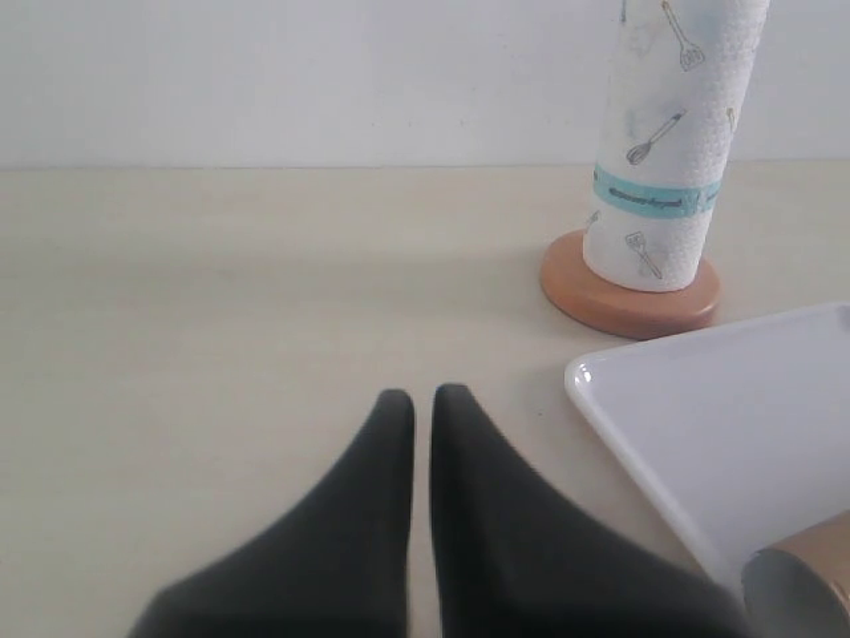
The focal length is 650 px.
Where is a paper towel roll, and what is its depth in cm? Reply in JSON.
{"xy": [685, 53], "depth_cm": 34.9}
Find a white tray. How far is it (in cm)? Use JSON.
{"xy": [724, 419], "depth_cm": 37.8}
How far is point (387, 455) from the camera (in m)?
0.089
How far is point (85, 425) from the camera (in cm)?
35.9
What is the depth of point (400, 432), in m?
0.097
